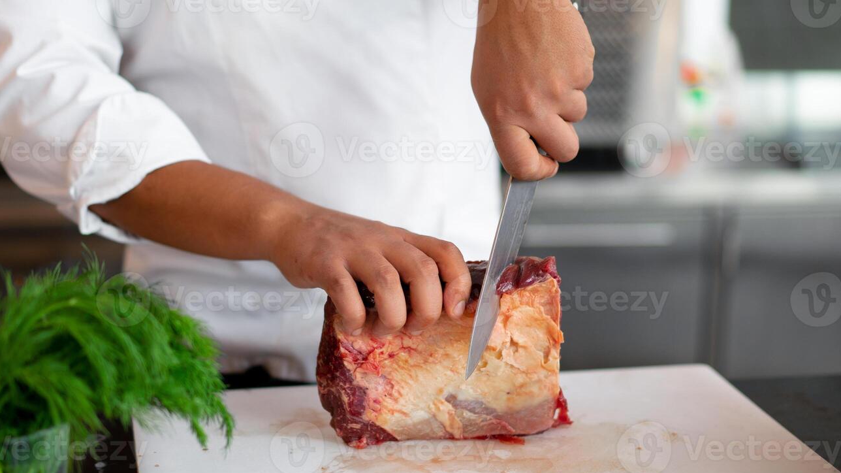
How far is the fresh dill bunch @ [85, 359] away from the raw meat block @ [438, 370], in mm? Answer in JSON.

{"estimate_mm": 325}

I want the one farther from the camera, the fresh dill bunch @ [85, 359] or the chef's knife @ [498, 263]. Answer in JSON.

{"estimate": "chef's knife"}

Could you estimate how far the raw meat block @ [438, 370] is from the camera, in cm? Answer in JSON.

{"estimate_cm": 110.5}

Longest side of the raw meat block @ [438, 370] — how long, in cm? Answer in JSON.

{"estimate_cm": 18.7}

